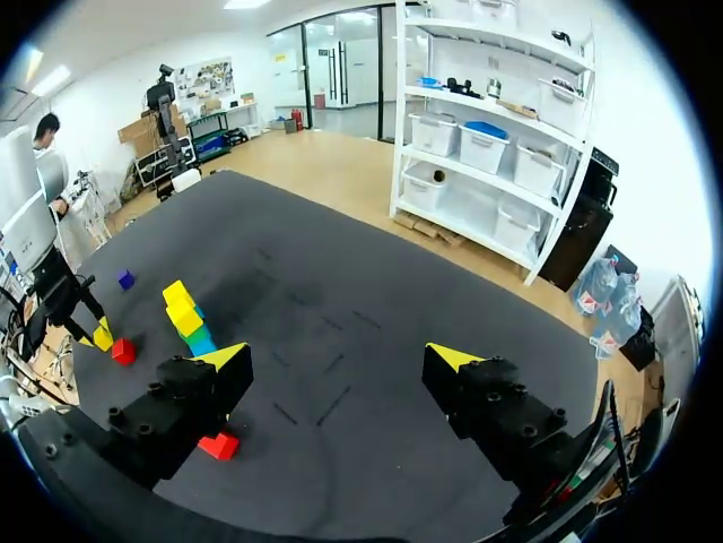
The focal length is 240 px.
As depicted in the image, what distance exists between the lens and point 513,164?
1.109 metres

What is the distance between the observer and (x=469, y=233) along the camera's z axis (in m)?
1.365

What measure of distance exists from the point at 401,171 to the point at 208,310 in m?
1.489

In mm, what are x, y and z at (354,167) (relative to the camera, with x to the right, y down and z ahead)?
(77, -1027, 2418)

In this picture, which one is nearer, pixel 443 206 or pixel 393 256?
pixel 393 256

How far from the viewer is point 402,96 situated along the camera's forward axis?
3.739 ft

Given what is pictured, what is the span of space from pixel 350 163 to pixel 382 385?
8.539 ft

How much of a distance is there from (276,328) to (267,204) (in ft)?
1.133

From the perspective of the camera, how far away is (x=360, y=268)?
1.269 ft

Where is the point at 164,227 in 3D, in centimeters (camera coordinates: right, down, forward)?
(-49.3, -9.8, 50.3)

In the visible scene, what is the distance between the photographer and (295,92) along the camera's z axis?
10.739 ft

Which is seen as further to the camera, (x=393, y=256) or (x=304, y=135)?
(x=304, y=135)

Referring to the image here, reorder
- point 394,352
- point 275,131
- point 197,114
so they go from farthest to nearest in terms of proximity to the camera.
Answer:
point 275,131 > point 197,114 > point 394,352

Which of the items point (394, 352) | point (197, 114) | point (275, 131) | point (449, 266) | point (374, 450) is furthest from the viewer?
point (275, 131)

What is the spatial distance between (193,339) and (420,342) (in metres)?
0.289

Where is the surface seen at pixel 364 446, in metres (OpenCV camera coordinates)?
(0.018, 0.193, 0.199)

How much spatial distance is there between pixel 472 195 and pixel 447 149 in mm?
565

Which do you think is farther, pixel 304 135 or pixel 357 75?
pixel 304 135

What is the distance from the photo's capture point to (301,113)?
3.501 metres

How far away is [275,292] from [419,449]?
0.295 meters

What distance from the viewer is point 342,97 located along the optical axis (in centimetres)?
306.5

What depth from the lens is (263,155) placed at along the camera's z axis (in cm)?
287.3

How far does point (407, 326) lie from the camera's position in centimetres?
30.9
